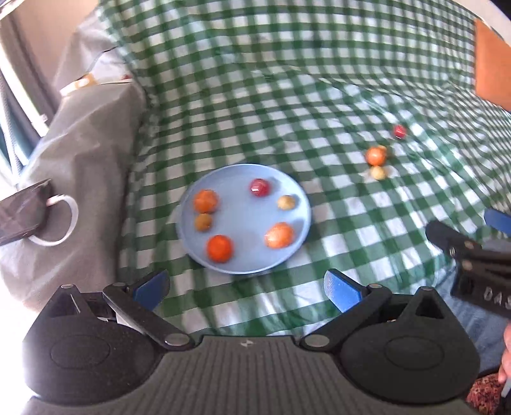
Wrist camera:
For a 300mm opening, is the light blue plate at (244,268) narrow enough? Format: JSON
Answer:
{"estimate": true}
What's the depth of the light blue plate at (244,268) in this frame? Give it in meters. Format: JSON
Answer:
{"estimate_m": 0.317}
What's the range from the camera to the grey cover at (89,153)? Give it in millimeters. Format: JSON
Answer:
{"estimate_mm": 300}
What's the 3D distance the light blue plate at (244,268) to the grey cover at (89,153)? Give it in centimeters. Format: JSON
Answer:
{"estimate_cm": 29.3}
